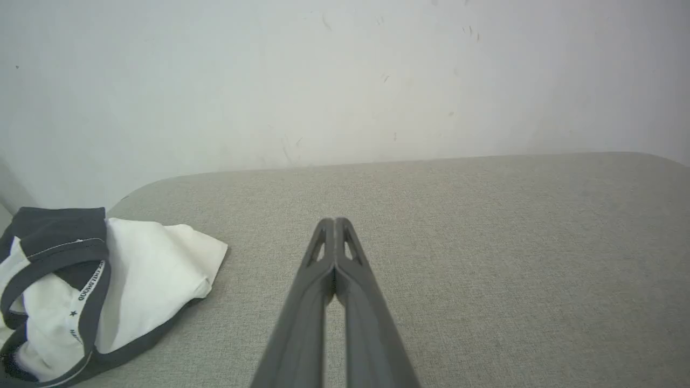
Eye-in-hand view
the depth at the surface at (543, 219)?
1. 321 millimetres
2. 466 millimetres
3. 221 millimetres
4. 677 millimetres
1
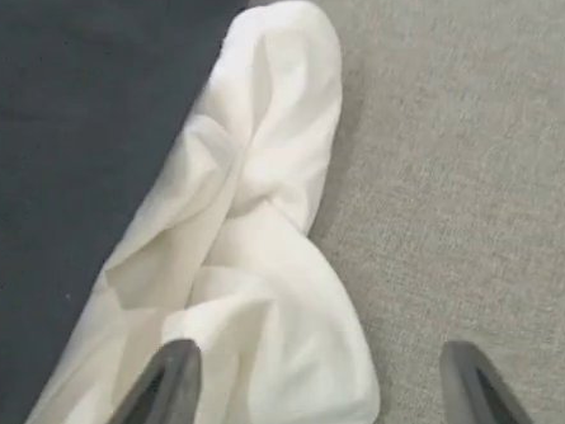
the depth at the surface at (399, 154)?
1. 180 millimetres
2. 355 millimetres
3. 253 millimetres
3
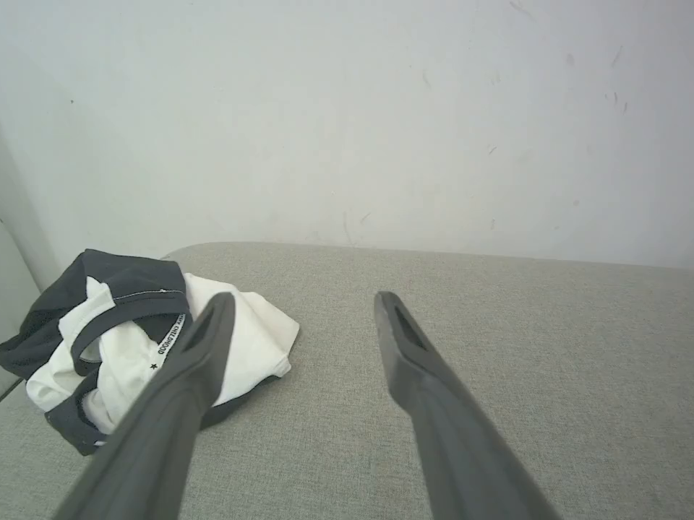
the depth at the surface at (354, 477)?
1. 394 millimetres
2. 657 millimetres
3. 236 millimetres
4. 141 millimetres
3
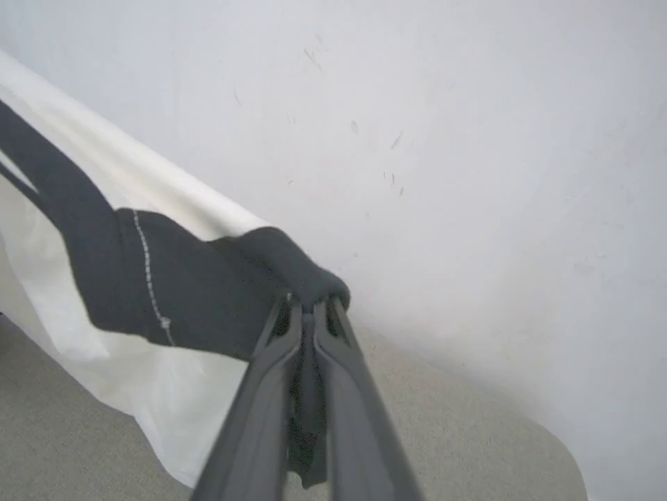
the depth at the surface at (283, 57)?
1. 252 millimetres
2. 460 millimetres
2
